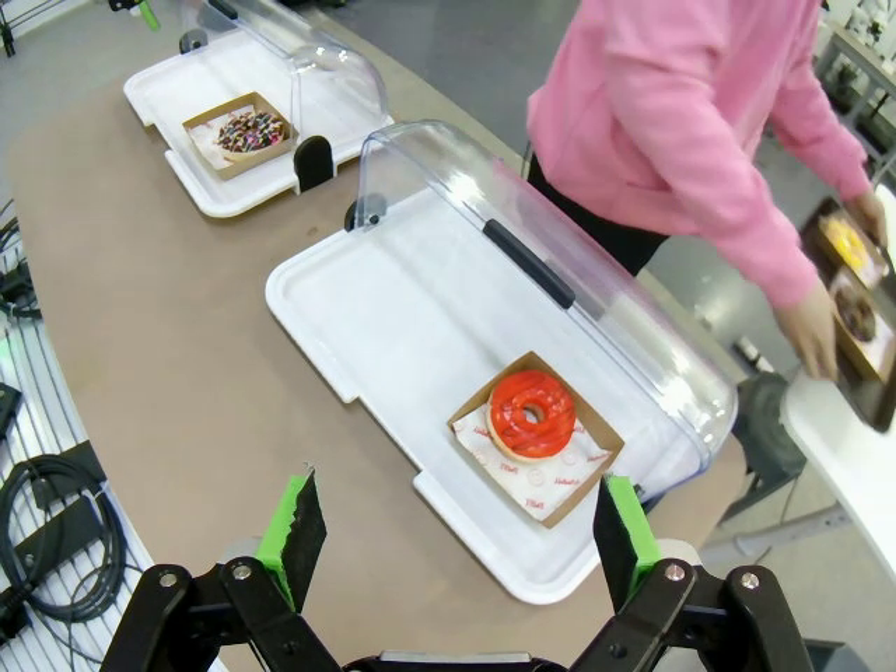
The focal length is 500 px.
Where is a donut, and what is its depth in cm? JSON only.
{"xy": [529, 416], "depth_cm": 50.1}
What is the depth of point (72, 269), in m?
0.525
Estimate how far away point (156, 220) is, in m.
0.576
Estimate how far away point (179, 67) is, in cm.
72.0
